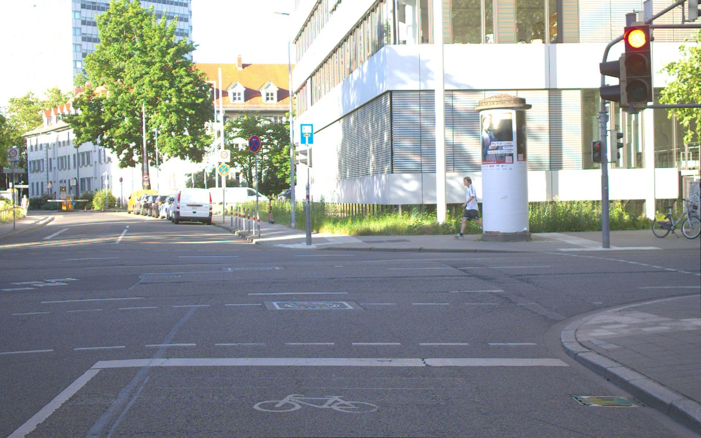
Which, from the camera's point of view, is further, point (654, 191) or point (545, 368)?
point (654, 191)

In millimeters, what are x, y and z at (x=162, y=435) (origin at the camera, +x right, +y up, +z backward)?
(-1191, -1406, -8018)

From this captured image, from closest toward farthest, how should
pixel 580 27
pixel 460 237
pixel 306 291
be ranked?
pixel 306 291 < pixel 460 237 < pixel 580 27

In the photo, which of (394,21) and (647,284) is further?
(394,21)

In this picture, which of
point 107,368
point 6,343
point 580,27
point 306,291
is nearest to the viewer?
point 107,368

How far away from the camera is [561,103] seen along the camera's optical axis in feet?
156

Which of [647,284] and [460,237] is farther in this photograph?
[460,237]

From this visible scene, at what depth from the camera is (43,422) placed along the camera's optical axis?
8.61 m

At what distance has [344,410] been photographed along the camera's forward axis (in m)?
9.15

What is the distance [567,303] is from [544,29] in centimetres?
3706

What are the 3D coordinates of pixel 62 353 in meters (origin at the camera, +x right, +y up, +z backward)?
(-2.85, -1.38, -12.50)

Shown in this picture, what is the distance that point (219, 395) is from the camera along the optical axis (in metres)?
9.58

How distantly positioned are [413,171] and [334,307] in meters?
30.6

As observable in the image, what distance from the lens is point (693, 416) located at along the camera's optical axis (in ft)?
28.5

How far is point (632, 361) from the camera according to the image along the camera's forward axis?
36.8 ft

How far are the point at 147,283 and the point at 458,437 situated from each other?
13663 mm

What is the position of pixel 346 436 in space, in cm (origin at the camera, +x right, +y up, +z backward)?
(-1, -142, -802)

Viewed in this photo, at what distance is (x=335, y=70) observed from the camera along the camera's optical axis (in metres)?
71.9

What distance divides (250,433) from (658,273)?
1529cm

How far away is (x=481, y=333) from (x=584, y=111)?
3506 cm

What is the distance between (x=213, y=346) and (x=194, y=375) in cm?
191

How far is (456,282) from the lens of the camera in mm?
20461

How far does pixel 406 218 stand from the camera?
135 feet
